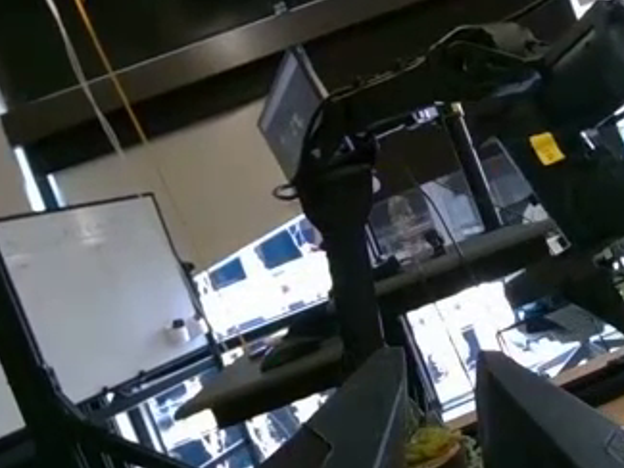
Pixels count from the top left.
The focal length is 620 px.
In camera coordinates, the point at (319,8) has a depth of 3.44 m.
Of the point at (379,449) and the point at (216,215), the more remote from the camera is the point at (216,215).
Along the camera's viewing axis, the point at (494,269) is 1.17 m out.
Of the two, the point at (240,327) and the point at (361,257), the farther is the point at (240,327).
The distance of the point at (361,257) from the point at (494,269) is about 0.55 m.
